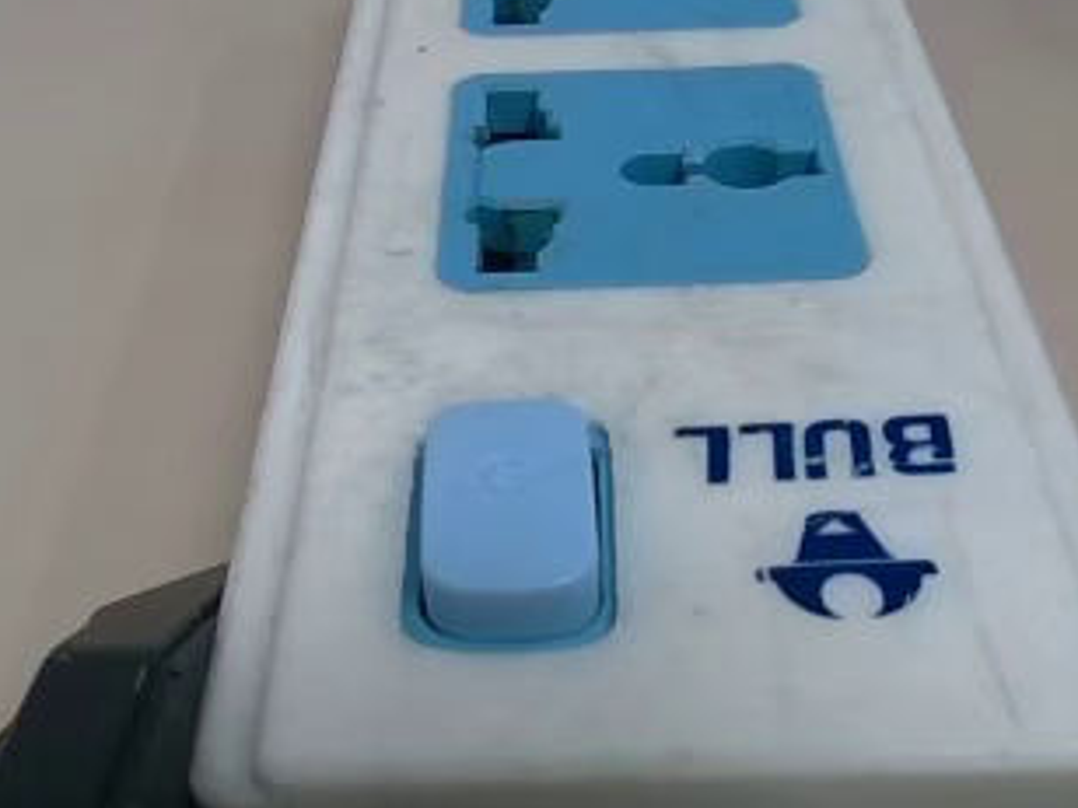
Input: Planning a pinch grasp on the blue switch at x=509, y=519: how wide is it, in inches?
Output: roughly 0.5 in
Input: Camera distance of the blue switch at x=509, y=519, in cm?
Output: roughly 8.0 cm
